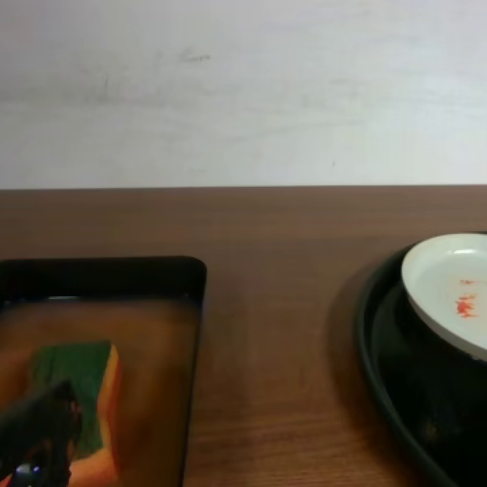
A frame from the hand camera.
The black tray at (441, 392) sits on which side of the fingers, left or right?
Right
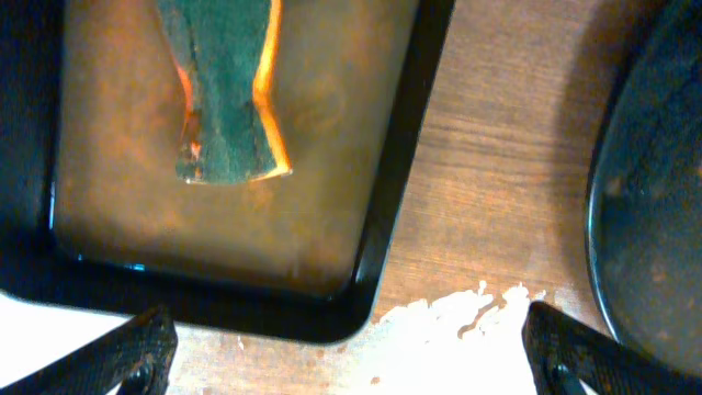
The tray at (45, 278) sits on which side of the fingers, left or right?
Left
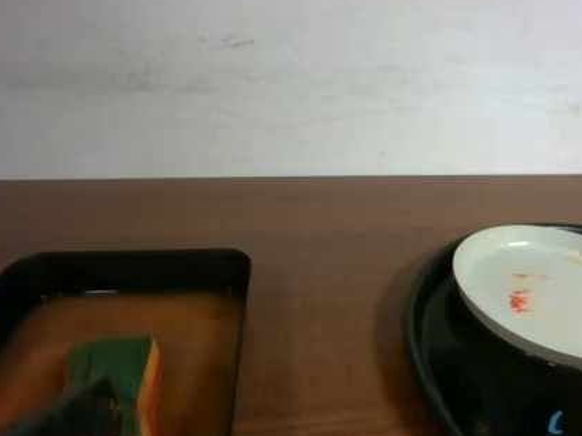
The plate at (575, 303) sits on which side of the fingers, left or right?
Right
